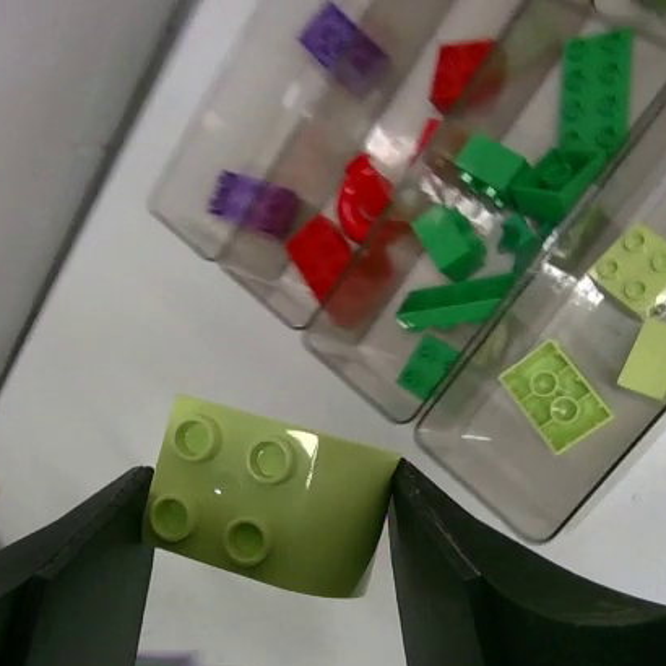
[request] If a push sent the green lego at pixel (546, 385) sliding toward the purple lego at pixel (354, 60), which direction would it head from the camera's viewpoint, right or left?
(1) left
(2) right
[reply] 1
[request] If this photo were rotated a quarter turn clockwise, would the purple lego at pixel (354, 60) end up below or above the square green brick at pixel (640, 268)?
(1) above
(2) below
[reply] 1
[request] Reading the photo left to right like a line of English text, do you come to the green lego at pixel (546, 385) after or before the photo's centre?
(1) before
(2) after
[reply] 2
